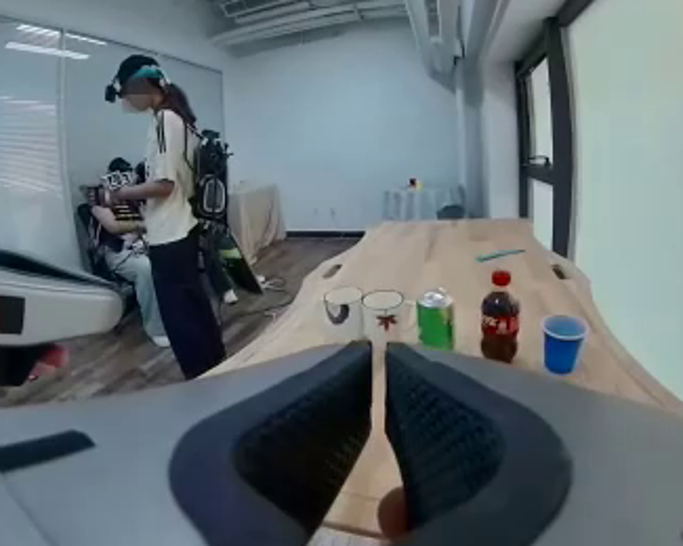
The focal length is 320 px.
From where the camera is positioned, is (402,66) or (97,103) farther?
(402,66)

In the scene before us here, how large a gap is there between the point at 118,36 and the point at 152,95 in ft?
6.718

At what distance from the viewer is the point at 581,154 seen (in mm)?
1258

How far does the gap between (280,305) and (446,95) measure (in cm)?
275.9

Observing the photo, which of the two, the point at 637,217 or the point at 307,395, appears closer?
the point at 307,395

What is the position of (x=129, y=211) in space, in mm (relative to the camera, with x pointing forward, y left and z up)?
(2216, 1630, 392)

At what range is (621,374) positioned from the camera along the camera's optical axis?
1.314 ft

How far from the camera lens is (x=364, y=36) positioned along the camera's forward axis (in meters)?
3.042

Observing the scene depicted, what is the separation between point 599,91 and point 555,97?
1.108 ft

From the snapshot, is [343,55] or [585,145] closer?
[585,145]

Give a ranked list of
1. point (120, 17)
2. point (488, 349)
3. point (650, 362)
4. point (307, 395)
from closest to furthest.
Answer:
point (307, 395) < point (488, 349) < point (650, 362) < point (120, 17)

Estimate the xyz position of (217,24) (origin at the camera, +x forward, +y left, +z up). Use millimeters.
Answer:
(3108, 1680, 2994)

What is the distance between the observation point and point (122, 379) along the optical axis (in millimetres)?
1704

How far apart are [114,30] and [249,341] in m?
2.916

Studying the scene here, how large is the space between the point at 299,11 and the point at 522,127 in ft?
8.852

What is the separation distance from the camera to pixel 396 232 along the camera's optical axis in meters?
1.381

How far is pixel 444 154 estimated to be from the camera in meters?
3.220

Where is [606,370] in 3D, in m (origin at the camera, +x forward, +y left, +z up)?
(0.420, -0.409, -0.182)

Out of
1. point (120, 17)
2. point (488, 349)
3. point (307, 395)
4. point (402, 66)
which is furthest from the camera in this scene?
point (402, 66)

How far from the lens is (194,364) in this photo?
1.503 m

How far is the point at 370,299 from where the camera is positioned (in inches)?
23.65

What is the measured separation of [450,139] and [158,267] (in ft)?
10.014

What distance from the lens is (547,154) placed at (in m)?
1.762
